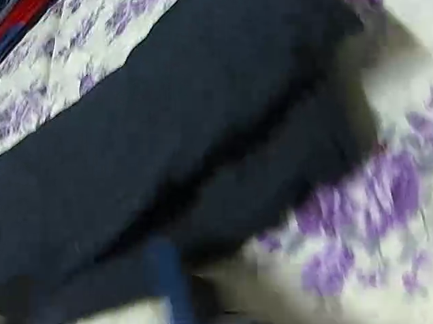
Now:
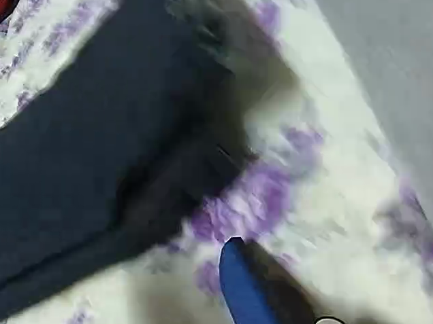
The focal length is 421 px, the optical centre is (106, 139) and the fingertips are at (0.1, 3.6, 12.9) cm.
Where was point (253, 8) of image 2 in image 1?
out of view
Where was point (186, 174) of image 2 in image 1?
[297, 160]
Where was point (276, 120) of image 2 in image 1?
[399, 105]
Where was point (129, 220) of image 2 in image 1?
[224, 209]
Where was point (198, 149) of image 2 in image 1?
[308, 131]
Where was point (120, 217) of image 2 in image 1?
[214, 205]
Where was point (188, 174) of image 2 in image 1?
[300, 160]
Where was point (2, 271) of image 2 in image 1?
[67, 262]
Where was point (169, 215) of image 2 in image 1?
[273, 204]
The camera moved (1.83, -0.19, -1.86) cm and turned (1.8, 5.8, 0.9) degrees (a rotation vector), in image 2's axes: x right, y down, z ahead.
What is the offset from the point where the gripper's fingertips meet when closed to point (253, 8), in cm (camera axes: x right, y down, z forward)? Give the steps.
Same point in image 1: out of view, so can't triangulate
Depth by eye: about 16.1 cm
Right of the camera: about 6.1 cm
Down from the camera: about -5.5 cm
Offset = (right, down, depth) - fingertips = (6.1, -5.5, 16.1) - (0.1, 3.6, 12.9) = (6.0, -9.1, 3.2) cm
Would the fingertips close on that exact spot? no
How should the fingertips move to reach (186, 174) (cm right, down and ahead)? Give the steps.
Same point in image 1: (297, 160)
Lens distortion: too large to triangulate
Depth by eye: about 12.7 cm
Right of the camera = (x - centre x) * depth / focal length = (186 - 106) * 12.7 / 421 = 2.4 cm
Down from the camera = (y - centre y) * depth / focal length = (174 - 139) * 12.7 / 421 = 1.1 cm
Offset = (right, down, depth) - fingertips = (2.4, 1.1, 12.7) - (0.1, 3.6, 12.9) = (2.3, -2.5, -0.2) cm
Would the fingertips close on that exact spot? no
